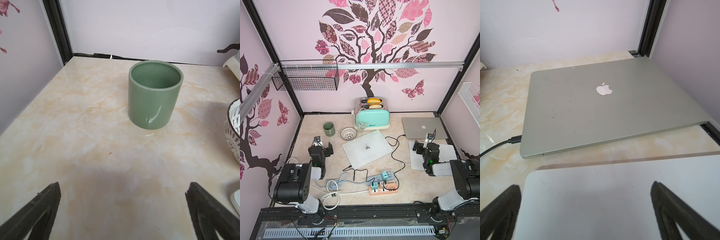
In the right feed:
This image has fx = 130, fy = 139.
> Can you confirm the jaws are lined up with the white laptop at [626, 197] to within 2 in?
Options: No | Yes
No
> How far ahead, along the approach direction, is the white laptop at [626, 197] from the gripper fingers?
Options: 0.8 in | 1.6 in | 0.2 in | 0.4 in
1.6 in
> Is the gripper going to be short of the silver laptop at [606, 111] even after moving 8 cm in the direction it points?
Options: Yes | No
Yes
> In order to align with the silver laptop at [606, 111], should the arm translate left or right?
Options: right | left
right
